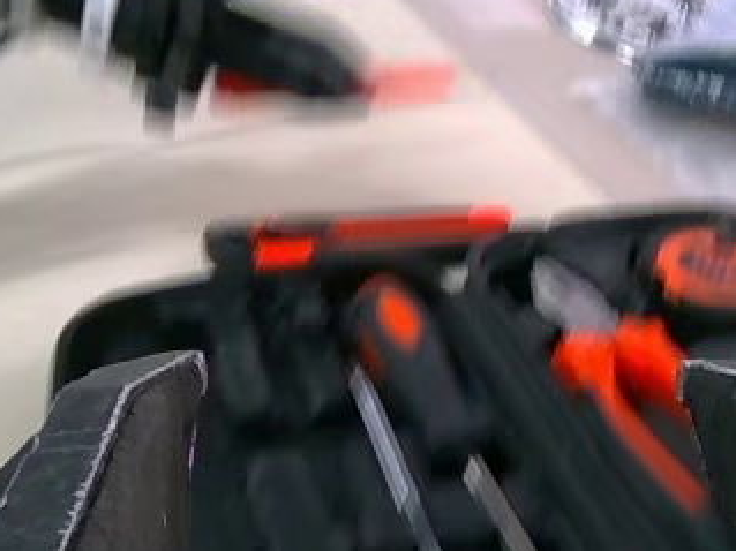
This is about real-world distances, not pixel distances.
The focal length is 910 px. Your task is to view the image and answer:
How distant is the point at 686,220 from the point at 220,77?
205 millimetres

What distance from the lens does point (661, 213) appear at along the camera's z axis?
1.262 ft

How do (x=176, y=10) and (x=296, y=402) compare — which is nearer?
(x=296, y=402)

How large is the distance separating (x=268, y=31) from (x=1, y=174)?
0.18m

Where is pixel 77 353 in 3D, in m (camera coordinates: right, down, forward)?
(-0.101, 0.028, 0.317)

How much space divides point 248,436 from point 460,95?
34.9cm

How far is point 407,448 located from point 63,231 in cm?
22.1

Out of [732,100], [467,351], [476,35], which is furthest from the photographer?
[476,35]

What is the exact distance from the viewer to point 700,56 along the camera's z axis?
1.663ft

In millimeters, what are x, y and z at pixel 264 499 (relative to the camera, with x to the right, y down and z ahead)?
(-30, 66, 262)

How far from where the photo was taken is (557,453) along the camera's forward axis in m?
0.27

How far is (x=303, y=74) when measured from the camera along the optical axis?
1.298ft

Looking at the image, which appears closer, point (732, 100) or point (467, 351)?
point (467, 351)

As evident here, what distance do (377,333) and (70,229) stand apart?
0.598 feet

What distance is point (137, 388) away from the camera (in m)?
0.08

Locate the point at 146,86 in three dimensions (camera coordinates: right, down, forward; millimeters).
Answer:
(-92, -78, 387)

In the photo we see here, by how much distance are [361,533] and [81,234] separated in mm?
234

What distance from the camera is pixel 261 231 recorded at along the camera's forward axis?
1.238 ft

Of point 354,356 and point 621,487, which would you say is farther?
point 354,356

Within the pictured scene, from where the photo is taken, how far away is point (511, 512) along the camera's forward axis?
25.9 cm

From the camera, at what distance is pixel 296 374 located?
317 millimetres

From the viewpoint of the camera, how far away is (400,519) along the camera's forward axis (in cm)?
25.8

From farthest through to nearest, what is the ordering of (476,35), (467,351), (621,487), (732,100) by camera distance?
(476,35) → (732,100) → (467,351) → (621,487)
